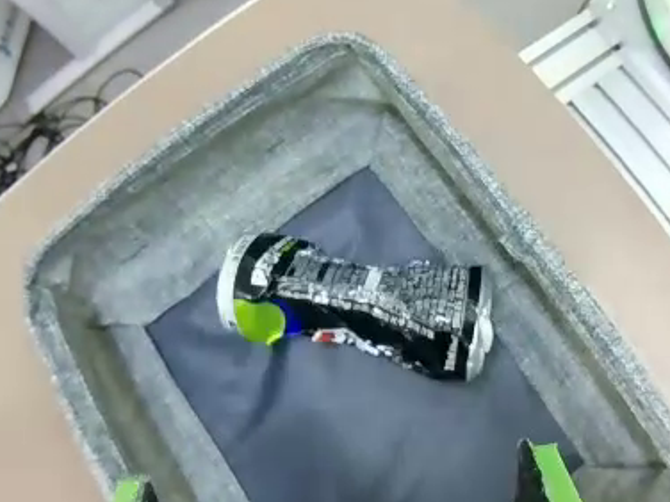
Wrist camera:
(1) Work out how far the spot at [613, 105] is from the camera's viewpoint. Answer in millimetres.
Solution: 490 mm
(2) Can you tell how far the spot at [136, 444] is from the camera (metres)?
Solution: 0.315 m
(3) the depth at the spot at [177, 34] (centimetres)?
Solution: 145.3 cm
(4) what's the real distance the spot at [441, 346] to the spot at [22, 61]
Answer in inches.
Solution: 63.3 in
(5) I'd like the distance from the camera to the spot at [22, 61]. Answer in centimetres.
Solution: 152.4 cm
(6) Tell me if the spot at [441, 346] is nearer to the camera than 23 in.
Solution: yep
